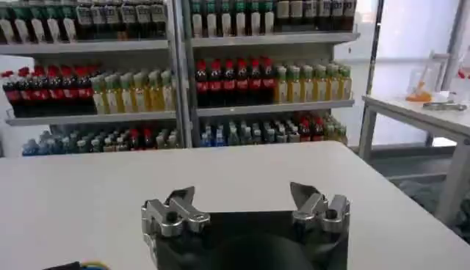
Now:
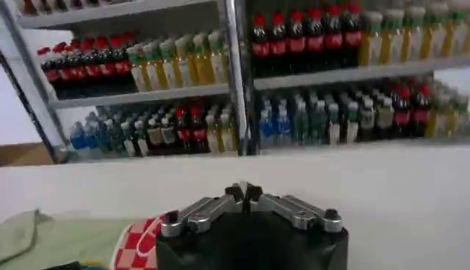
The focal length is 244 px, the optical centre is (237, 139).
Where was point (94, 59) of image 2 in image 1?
[58, 84]
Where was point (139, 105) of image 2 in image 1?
[95, 126]
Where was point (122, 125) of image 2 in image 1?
[78, 142]
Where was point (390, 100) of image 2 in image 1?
[296, 127]
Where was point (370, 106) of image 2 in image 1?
[283, 131]
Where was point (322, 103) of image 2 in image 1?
[249, 128]
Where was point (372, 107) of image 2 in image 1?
[284, 132]
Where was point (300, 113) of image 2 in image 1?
[233, 135]
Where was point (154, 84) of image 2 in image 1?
[113, 108]
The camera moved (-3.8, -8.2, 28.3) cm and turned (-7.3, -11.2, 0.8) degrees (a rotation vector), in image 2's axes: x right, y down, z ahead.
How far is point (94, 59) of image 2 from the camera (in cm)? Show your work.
Match in image 1: (58, 84)
Lens distortion: small
Corrected for the turn = (58, 84) rotated by (7.3, 11.2, -0.8) degrees = (117, 60)
Disparity in x = 117 − 94 = 23 px
Pixels from centre = 117 − 237 = -120 px
Depth = (focal length × move right − pixels from centre × move ahead) ÷ disparity = (244 × (-3.8) − (-120) × 28.3) ÷ 23 = (-927.2 − (-3396)) ÷ 23 = 2468.8 ÷ 23 = 107.3 cm
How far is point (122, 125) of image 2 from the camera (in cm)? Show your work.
Match in image 1: (78, 142)
Lens distortion: small
Corrected for the turn = (78, 142) rotated by (7.3, 11.2, -0.8) degrees = (138, 114)
Disparity in x = 138 − 122 = 16 px
Pixels from centre = 138 − 237 = -99 px
Depth = (focal length × move right − pixels from centre × move ahead) ÷ disparity = (244 × (-3.8) − (-99) × 28.3) ÷ 16 = (-927.2 − (-2801.7)) ÷ 16 = 1874.5 ÷ 16 = 117.2 cm
